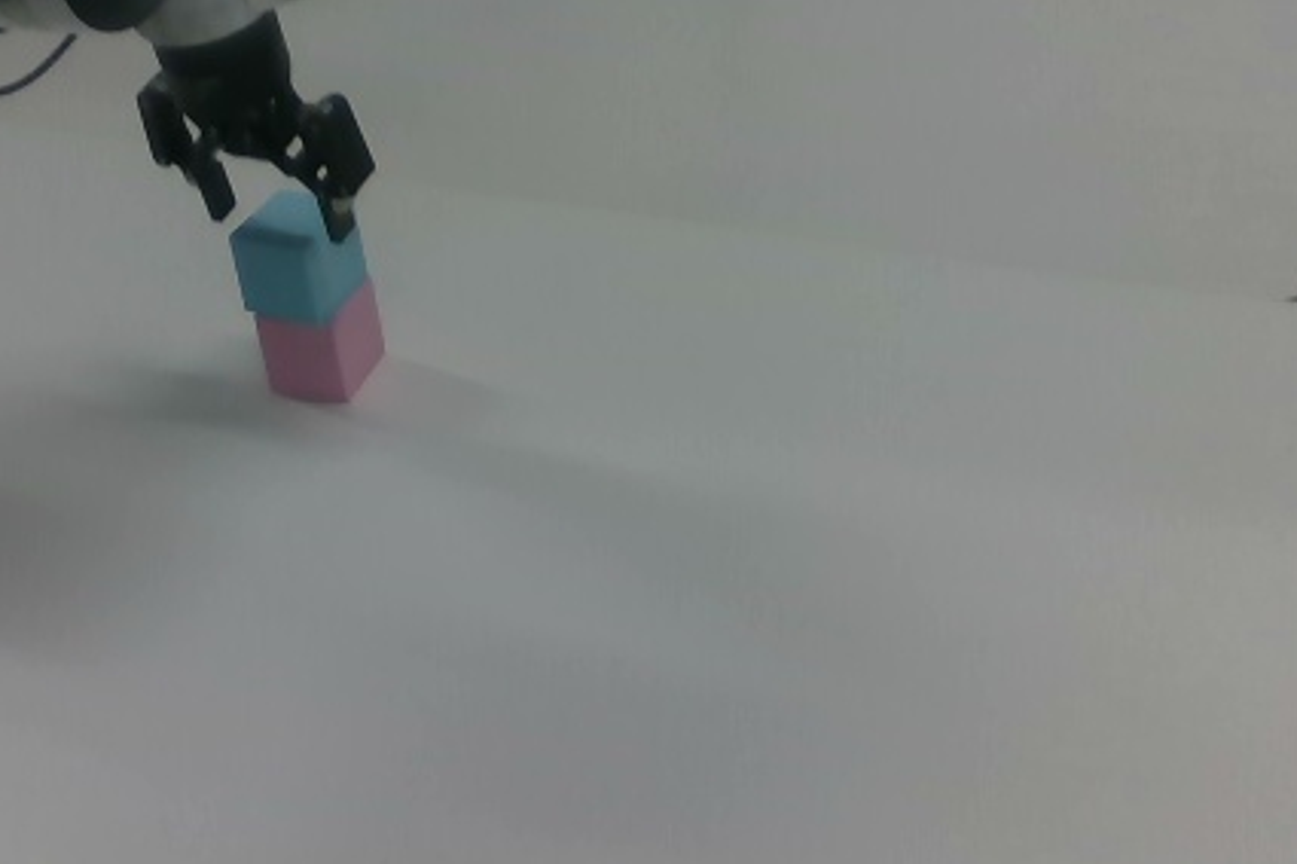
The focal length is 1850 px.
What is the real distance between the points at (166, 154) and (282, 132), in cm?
10.3
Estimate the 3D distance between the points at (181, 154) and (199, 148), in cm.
3.6
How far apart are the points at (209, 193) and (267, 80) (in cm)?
12.9
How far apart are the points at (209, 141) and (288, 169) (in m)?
0.055
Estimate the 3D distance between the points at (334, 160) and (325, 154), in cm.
0.7
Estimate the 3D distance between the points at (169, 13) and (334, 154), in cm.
13.1
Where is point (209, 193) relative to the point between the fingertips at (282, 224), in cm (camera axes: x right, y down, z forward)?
-4.7, -1.9, -0.1
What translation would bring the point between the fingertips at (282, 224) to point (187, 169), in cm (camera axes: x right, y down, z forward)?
-5.8, -3.4, -1.3
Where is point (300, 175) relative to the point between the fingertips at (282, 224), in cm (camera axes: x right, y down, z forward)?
1.7, -2.7, -6.4
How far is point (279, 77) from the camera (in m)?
1.085
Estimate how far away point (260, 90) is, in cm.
107.8
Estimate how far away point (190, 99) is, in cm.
107.7
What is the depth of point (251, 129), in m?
1.104
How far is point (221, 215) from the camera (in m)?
1.196
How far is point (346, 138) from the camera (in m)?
1.098
